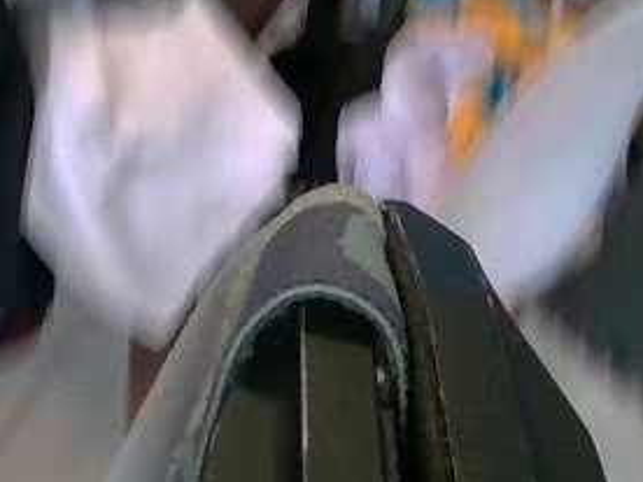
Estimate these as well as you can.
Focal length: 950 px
How far into the scene is the point at [215, 424], counting from the camera, in centimetres? Leave out the unit. 7.2
What is the Euclidean distance between the point at [280, 301] and the point at [159, 194], in centimetres? Leave out the unit. 46.0
Does the camera see the point at [106, 54] from a shorter distance than the point at [280, 301]? Yes or no? No
how far away is the point at [222, 182] from the camera in this shot
In centimetres, please. Leave out the unit. 53.8
Estimate the camera's range to the point at [159, 194]. In centimetres, please. Leave out the unit. 52.9
depth of the point at [182, 264]
In centimetres, please. Leave out the unit. 57.1
